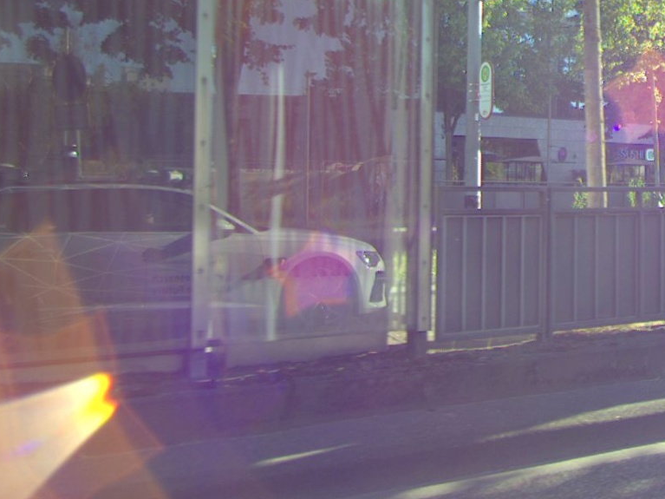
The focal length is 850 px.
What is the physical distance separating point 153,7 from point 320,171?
117 cm

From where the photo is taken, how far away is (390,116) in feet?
16.1

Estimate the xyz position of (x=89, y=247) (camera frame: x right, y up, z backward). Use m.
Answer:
(-1.14, 0.03, -4.55)

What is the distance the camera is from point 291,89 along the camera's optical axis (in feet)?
15.6

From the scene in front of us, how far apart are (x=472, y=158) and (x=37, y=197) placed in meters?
14.3

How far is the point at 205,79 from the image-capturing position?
4.53m

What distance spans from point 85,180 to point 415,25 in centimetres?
185

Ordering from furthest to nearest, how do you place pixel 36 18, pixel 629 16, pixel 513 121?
1. pixel 513 121
2. pixel 629 16
3. pixel 36 18

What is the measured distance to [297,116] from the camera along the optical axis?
4.78 m

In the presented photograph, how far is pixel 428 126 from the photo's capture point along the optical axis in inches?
188

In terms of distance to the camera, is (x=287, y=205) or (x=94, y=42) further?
(x=287, y=205)

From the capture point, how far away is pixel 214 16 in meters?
4.57

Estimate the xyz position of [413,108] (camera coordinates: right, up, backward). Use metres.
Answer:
(0.45, 0.76, -4.80)

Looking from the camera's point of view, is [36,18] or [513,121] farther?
[513,121]

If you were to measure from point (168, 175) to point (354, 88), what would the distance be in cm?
109

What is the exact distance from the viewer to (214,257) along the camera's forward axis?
4.67m

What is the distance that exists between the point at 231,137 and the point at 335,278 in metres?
0.93

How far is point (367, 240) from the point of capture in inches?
194

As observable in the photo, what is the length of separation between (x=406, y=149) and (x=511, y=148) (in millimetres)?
42800

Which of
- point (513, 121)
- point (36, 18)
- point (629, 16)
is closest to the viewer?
point (36, 18)

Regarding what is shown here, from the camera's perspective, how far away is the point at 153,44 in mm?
4471

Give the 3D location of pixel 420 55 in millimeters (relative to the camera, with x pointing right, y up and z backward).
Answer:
(487, 1049, -4786)
